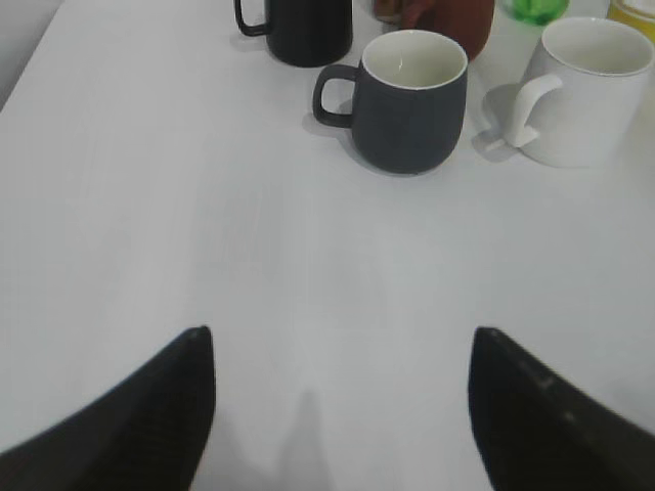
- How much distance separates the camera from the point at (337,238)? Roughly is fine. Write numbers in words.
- Three hundred sixty-three millimetres.
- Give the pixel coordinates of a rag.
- Not visible.
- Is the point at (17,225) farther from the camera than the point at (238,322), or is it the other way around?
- The point at (17,225).
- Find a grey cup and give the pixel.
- (404,97)
